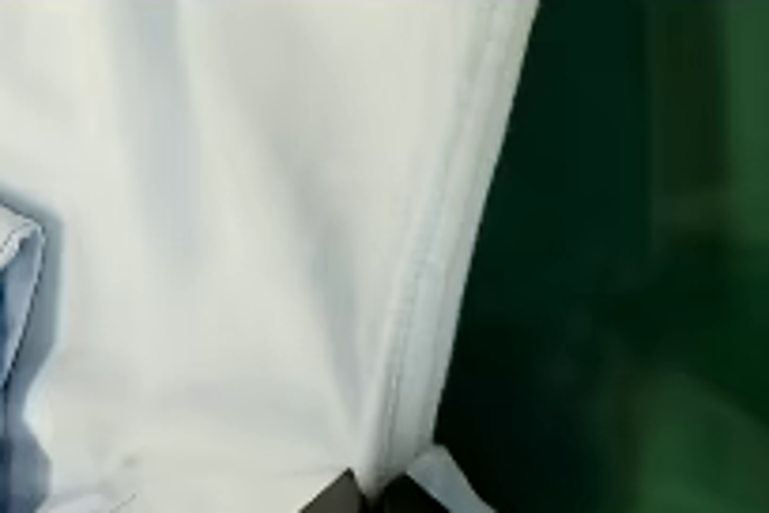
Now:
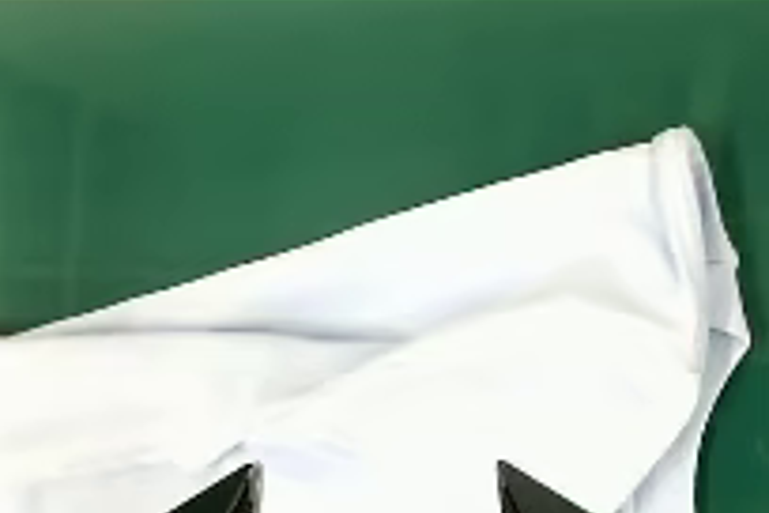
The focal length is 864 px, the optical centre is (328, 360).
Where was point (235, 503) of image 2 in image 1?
on the gripper
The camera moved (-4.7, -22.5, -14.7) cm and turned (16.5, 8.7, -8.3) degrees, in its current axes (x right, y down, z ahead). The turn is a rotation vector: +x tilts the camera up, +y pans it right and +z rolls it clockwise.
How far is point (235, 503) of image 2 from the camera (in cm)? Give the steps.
Match in image 1: it moves with the camera, so can't triangulate
Depth ≈ 14.7 cm
